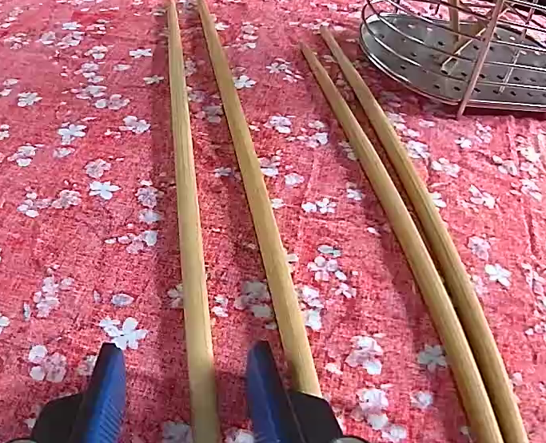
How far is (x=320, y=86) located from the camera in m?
0.22

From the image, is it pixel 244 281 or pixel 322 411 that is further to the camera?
pixel 244 281

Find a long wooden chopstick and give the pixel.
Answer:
[190, 212]

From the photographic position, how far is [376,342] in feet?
0.46

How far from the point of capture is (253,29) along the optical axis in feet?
0.83

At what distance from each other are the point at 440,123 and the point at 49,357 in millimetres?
189

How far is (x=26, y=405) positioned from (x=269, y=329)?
0.234ft

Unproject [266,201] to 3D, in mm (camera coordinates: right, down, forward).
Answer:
(-2, -7, 164)

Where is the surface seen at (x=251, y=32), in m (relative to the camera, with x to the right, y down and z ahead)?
(-0.009, -0.101, 0.251)

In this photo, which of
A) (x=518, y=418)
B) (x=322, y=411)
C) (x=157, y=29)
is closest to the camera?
(x=322, y=411)

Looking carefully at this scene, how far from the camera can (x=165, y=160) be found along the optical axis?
0.18m

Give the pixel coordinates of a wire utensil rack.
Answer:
[470,77]

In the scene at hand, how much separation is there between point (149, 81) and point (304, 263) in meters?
0.12

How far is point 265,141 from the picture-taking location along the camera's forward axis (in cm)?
19.2

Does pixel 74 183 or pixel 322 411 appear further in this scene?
pixel 74 183

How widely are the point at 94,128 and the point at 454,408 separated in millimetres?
165

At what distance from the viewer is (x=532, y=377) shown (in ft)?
0.45

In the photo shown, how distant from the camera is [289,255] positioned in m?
0.16

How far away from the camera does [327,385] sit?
13.0cm
